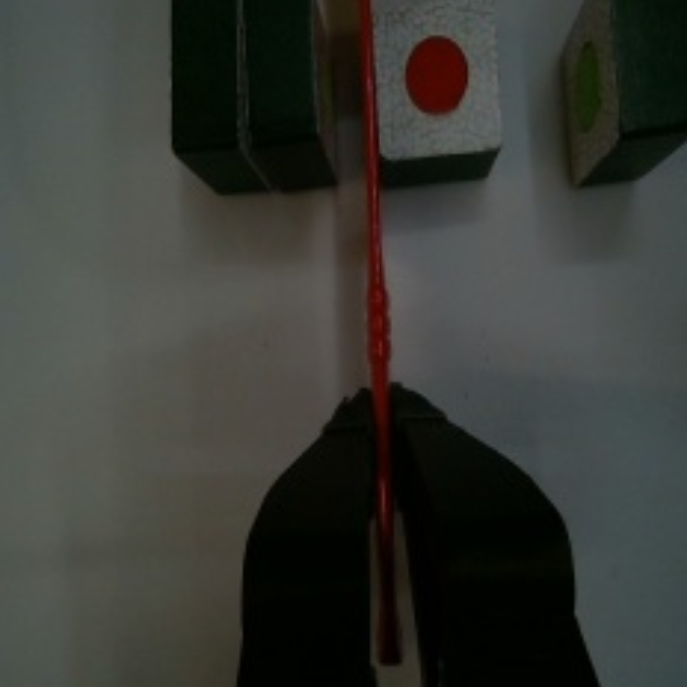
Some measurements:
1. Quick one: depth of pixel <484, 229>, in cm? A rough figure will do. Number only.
15
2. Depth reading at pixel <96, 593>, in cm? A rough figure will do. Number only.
17
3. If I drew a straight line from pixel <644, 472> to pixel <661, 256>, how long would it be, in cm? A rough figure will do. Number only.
5
